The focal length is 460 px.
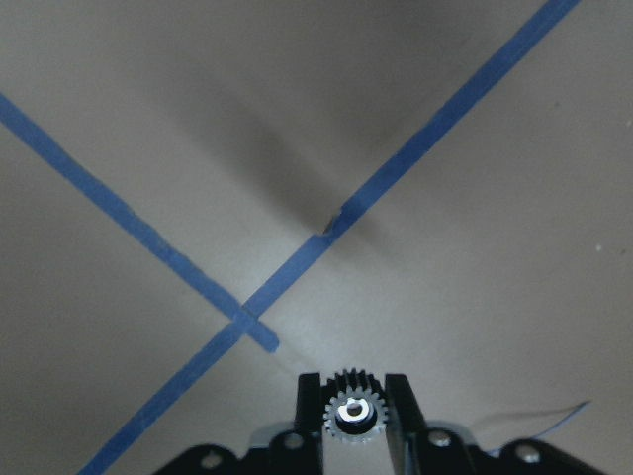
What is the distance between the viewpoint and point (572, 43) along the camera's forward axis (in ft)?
0.655

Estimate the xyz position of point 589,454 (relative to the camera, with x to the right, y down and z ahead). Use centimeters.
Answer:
(15.1, 12.0, 25.3)

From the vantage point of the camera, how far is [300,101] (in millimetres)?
199

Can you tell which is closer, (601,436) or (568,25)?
(568,25)

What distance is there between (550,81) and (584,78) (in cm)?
1.5

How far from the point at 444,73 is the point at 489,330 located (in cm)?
12.6

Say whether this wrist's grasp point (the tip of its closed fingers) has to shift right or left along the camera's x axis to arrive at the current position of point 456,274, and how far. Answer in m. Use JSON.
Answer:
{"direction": "right", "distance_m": 0.055}

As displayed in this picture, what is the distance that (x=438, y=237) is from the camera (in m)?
0.218

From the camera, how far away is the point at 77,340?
0.723 feet

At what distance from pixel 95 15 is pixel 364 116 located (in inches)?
4.64

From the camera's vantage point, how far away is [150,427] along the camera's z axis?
0.768ft

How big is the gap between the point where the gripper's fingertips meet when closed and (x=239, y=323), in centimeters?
8.1

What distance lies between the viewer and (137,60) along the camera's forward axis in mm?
191

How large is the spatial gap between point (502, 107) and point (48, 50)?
0.195 metres

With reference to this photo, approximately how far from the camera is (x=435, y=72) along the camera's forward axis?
19.9 cm

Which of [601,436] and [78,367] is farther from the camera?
[601,436]

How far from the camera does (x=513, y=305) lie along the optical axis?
0.229 meters

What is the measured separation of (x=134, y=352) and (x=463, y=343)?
6.43 inches

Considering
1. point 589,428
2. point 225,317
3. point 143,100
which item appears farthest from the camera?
point 589,428

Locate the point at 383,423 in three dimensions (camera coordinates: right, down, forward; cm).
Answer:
(2.2, 6.1, 15.3)

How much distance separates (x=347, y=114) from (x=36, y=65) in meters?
0.131

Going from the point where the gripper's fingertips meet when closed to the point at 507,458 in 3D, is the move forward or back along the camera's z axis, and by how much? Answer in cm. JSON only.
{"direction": "back", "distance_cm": 5.6}

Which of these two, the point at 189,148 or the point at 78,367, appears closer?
the point at 189,148

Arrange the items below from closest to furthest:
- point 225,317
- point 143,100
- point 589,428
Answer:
point 143,100 < point 225,317 < point 589,428

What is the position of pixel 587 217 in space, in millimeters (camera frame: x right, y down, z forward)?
(129, -10, 220)

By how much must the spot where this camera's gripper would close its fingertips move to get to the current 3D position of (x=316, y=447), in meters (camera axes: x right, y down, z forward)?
(-0.013, -0.006, -0.048)

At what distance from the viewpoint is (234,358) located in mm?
227
